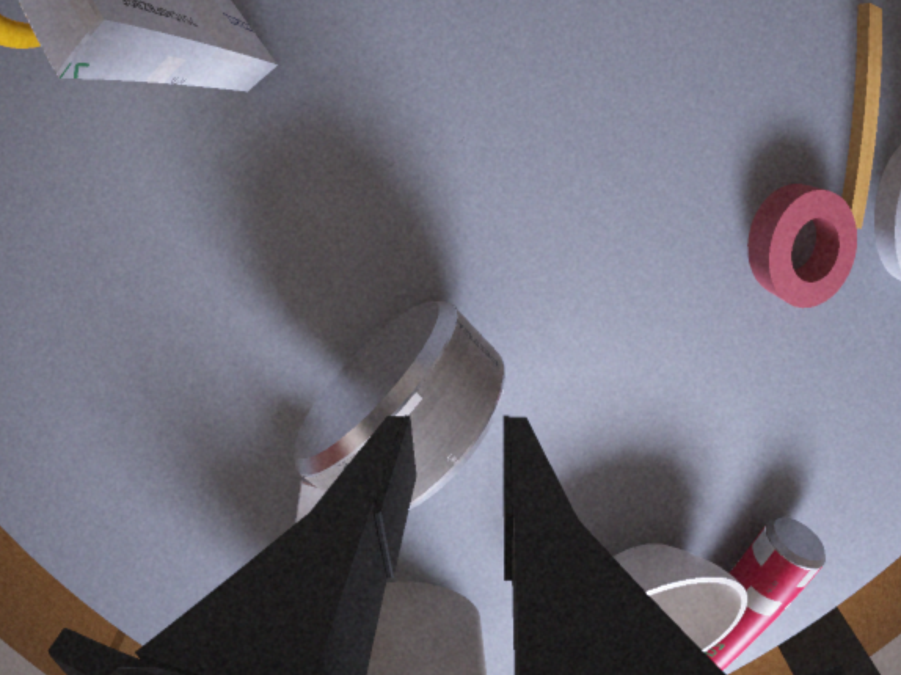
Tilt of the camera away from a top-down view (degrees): 24
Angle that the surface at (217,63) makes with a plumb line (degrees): 0
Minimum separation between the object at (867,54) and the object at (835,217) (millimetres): 3
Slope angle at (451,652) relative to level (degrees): 89
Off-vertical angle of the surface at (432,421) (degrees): 58
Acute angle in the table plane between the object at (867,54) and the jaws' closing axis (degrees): 86
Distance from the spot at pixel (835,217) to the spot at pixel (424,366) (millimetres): 198
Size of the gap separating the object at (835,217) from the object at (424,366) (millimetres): 128
